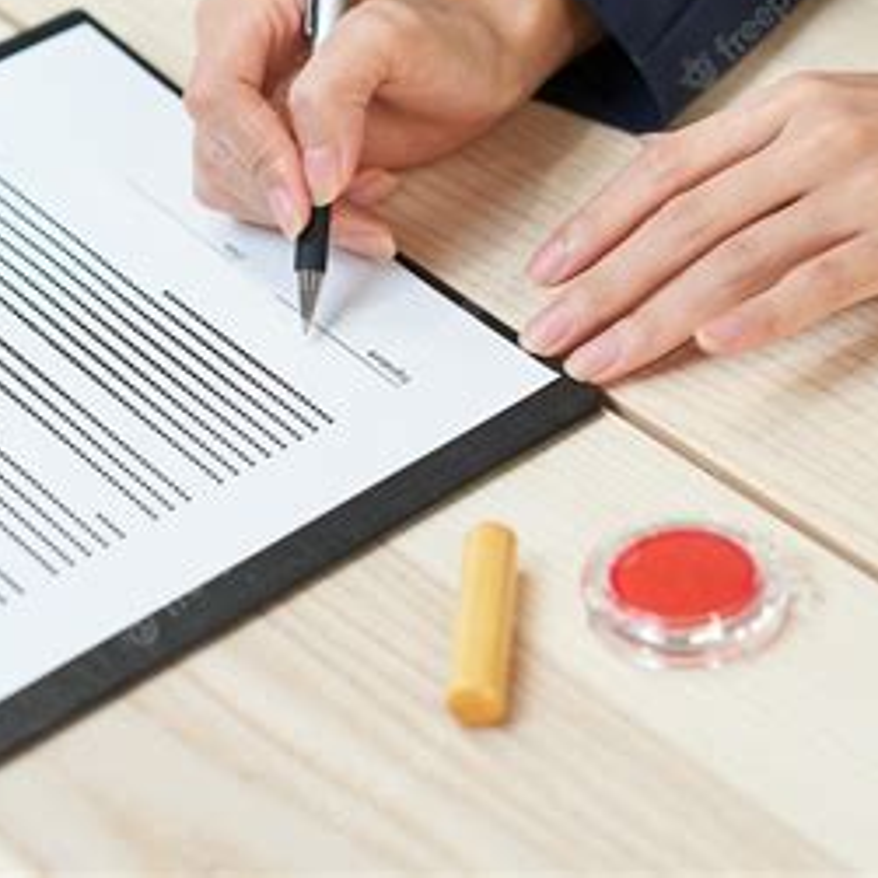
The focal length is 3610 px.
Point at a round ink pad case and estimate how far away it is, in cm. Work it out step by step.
Location: (687, 596)
Opposite edges: (582, 589), (788, 599)
Size in pixels = sqrt((788 - 582)**2 + (599 - 589)**2) = 206 px
True size ~ 4.7 cm
Depth = focal length * true size / size in pixels = 3610 * 4.7 / 206 = 82.4 cm
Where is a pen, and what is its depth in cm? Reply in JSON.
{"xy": [320, 29], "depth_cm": 93.3}
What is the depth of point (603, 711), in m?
0.804
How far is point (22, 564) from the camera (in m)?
0.829
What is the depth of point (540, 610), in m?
0.827
